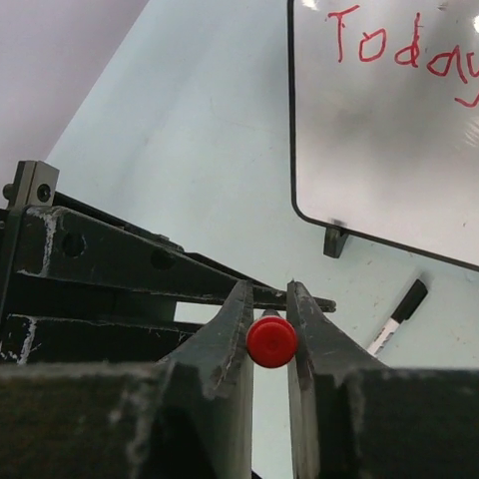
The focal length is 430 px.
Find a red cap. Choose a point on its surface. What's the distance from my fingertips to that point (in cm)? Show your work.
Where the fingertips would meet: pixel (272, 290), depth ≈ 14.9 cm
Red cap: pixel (270, 342), depth ≈ 9.7 cm
Forward = object depth − fingertip depth = 9.7 − 14.9 = -5.2 cm
Right of the fingertips ≈ 0.0 cm
Down from the fingertips ≈ 0.6 cm
Total distance = √(forward² + right² + down²) = √((-5.2)² + 0.0² + 0.6²) = 5.2 cm
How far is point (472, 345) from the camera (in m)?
0.352
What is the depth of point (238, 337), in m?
0.095
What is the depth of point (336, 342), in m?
0.090
